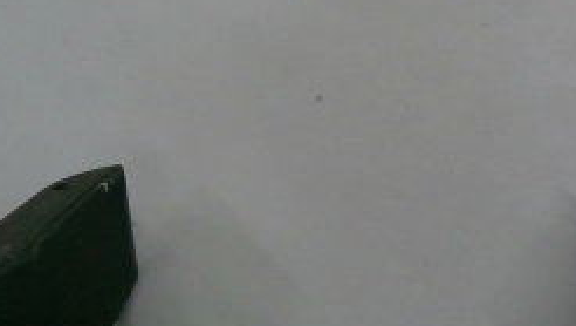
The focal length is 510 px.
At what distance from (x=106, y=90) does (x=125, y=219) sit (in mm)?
45

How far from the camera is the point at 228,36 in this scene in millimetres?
123

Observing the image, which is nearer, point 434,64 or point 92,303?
point 92,303

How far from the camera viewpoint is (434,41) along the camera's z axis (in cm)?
11.7

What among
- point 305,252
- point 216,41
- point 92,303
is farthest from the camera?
point 216,41

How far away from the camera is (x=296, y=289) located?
9.6cm

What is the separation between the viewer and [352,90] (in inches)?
4.46

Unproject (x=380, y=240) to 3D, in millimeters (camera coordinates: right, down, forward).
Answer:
(18, 15, 98)

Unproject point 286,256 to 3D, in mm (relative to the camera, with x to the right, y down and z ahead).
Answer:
(0, 18, 99)

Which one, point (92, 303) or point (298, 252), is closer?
point (92, 303)

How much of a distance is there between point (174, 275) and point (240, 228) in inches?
0.59

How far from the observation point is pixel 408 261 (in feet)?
0.316

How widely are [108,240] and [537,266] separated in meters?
0.076

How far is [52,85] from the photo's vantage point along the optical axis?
0.396 feet

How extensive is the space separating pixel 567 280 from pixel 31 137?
114 mm

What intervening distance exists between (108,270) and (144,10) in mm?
73

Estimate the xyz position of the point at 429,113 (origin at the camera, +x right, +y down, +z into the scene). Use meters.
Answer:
(0.031, -0.011, 0.109)

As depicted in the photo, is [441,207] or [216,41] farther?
[216,41]

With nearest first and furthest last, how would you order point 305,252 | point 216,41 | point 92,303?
point 92,303, point 305,252, point 216,41

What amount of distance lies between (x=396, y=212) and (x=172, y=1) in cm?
7.6

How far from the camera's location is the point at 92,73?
121 millimetres

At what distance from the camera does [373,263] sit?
3.81 inches

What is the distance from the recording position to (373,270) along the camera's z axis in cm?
9.6
